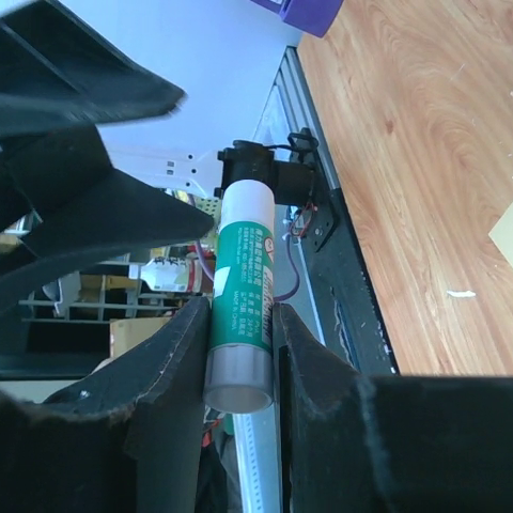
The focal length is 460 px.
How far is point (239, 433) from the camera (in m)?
0.927
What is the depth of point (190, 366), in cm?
10.8
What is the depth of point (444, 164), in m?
0.413
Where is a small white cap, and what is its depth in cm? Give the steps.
Position in the image: (239, 362)
Endpoints: (238, 344), (238, 413)
Apparent size = 413 - 344 = 69 px
Physical size ≈ 1.8 cm
Distance = focal length · physical size / apparent size = 460 · 1.8 / 69 = 12.0 cm
